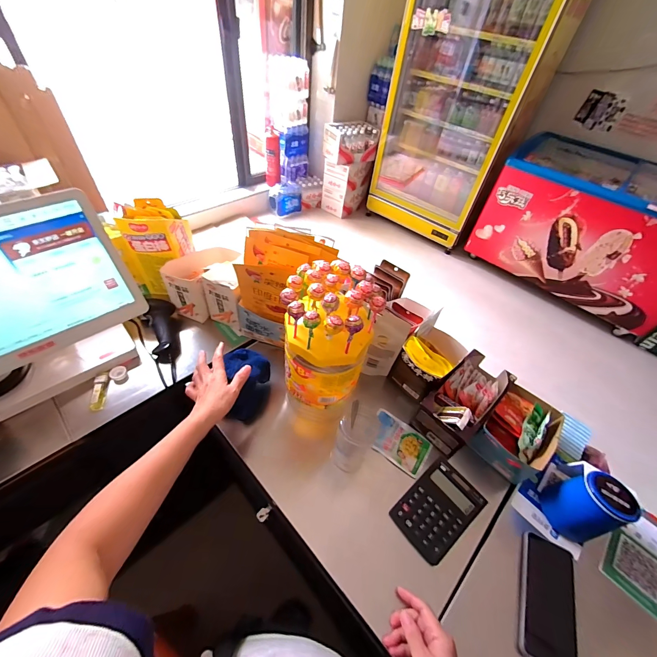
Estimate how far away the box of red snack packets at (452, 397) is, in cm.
63.3
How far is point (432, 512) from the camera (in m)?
0.51
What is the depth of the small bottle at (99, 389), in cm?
61.0
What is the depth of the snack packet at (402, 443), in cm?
60.9
